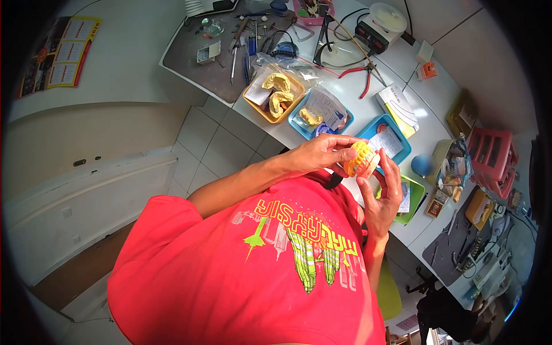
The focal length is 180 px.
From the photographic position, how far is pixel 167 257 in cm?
16.2

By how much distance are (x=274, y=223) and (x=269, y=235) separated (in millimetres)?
23

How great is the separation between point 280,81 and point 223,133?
1.141 m

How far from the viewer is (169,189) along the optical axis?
1779mm

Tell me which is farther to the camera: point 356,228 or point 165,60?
point 165,60

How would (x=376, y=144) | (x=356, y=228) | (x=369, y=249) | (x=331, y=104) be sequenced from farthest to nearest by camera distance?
(x=376, y=144) > (x=331, y=104) > (x=356, y=228) > (x=369, y=249)

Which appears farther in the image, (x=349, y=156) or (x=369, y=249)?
(x=369, y=249)

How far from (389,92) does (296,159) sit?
0.353 metres

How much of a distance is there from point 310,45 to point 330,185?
408mm

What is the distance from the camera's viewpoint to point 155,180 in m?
1.512

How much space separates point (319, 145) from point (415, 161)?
0.376m

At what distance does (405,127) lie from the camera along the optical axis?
0.377 m

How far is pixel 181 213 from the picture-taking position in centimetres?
27.1

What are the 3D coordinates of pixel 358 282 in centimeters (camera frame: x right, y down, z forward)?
(12.5, 15.0, 20.6)

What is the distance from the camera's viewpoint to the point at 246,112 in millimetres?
530

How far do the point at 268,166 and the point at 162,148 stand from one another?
1961mm

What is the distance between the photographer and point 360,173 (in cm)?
27.1

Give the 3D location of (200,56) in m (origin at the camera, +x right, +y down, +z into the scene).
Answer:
(-0.257, -0.436, 0.473)

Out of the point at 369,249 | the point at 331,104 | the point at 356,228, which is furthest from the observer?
the point at 331,104

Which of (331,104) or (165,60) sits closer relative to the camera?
(331,104)

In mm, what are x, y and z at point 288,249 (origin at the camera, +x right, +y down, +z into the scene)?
(18, 84, 201)

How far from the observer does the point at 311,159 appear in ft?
0.892

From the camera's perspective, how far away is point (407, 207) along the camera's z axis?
40.7 centimetres
